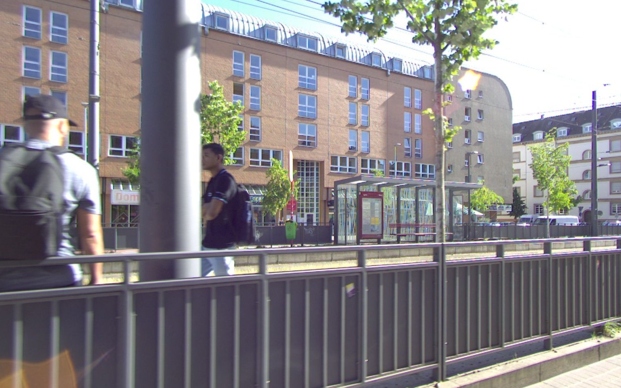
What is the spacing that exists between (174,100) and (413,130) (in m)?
47.1

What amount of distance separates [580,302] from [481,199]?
4206 cm

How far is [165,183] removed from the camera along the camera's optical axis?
2.13 m

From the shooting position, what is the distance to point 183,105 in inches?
87.7

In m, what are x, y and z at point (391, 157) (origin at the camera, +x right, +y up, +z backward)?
(9.04, 3.87, -45.38)

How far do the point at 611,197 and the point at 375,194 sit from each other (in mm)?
64104

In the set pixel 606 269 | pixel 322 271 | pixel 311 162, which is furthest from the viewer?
pixel 311 162

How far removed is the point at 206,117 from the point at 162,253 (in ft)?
39.3

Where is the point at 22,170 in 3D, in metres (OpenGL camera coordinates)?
(-1.16, 0.09, -1.58)

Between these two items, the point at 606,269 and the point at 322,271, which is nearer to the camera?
the point at 606,269

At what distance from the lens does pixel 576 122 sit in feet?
232

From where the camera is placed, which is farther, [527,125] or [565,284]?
[527,125]

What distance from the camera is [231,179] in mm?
3262

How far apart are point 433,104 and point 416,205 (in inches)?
646

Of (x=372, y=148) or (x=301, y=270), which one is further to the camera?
(x=372, y=148)

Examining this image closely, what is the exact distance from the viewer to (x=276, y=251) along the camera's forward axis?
2.21m

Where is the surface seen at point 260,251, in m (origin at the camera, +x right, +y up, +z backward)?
(-0.27, -0.30, -2.17)

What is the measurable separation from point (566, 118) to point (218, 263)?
275 ft

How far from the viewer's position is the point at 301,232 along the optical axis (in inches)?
657

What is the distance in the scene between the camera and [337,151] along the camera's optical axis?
4153 cm

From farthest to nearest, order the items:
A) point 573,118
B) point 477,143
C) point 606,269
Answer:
point 573,118 → point 477,143 → point 606,269

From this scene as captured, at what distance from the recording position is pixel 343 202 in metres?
16.8

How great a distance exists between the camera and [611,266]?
4368 millimetres
